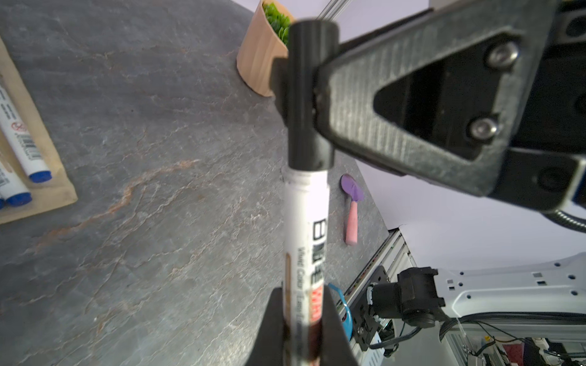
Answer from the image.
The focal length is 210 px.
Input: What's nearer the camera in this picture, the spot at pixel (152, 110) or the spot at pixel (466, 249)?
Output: spot at pixel (152, 110)
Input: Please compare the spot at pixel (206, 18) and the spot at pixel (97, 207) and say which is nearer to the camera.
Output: spot at pixel (97, 207)
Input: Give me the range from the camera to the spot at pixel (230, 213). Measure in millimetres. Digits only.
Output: 315
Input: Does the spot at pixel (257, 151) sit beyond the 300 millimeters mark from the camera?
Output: yes
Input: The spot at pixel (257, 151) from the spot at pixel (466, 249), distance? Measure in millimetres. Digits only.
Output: 670
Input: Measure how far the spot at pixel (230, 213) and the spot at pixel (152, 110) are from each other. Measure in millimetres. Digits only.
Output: 171
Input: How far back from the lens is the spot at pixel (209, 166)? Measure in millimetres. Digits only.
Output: 321
